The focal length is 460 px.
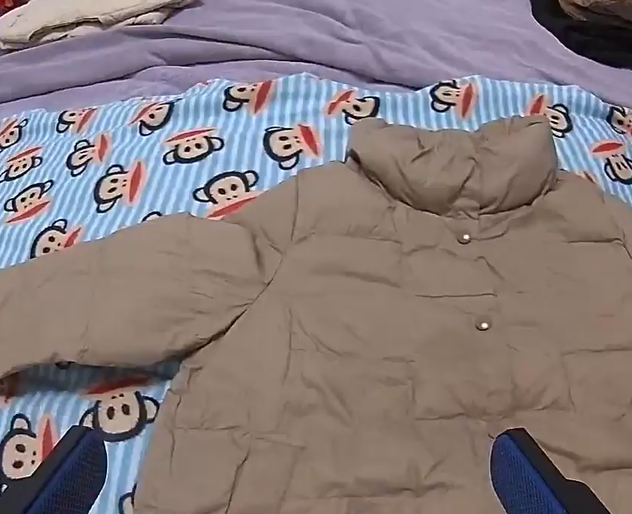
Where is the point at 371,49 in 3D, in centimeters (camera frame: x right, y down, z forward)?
(9.4, -34.7, 71.4)

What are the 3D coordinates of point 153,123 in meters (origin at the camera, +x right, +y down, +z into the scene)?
(-0.190, -0.161, 0.510)

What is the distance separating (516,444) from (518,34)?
2.648 ft

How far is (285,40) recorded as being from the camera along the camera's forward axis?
2.464 feet

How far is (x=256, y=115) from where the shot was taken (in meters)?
0.504

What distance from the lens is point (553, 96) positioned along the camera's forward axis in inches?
19.29

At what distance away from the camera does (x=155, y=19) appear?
2.612 feet

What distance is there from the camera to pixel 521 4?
0.793 metres

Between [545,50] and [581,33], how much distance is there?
0.098 m

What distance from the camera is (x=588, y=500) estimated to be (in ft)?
0.238

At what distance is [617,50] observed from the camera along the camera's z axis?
2.062 ft

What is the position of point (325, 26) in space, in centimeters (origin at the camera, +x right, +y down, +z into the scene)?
(2.2, -44.5, 81.3)

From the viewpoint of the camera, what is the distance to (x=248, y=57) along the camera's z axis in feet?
2.520

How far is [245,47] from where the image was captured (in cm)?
75.8
